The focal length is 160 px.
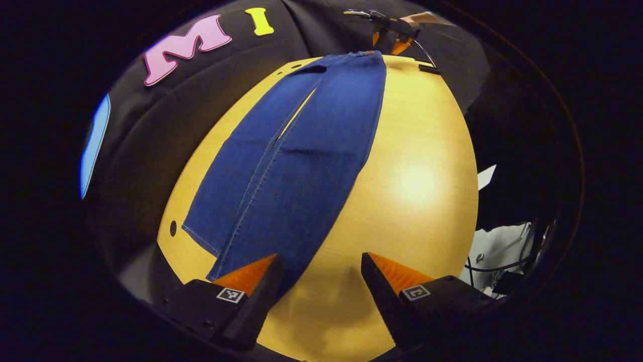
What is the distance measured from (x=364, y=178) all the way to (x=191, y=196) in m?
0.35

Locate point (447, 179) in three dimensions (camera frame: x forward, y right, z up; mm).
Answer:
(147, 149, 6)

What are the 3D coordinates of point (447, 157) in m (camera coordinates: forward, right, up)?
(0.158, 0.163, 0.038)

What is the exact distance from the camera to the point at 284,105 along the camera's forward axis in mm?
308

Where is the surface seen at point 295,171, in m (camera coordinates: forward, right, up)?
(0.212, -0.035, 0.019)

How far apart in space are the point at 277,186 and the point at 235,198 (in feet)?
0.26

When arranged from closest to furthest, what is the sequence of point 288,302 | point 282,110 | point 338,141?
point 288,302
point 338,141
point 282,110

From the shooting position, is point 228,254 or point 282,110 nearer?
point 228,254

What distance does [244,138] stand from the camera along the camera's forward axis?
11.49 inches

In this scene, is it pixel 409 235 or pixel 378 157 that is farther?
pixel 378 157

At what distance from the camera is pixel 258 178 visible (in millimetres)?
225

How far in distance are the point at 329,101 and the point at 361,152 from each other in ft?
0.49

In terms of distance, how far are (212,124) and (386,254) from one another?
61.3 cm

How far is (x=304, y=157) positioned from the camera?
0.720 ft

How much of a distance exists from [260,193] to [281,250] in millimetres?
93

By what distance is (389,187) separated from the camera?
16.7 cm

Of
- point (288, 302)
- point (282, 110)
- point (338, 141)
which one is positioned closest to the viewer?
point (288, 302)

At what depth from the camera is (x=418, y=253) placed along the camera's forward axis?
4.92 inches

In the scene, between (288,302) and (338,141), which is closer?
(288,302)

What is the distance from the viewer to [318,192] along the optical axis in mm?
188

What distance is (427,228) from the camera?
133mm

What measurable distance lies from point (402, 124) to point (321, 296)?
0.892 ft

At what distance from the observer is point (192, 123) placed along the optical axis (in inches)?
14.16
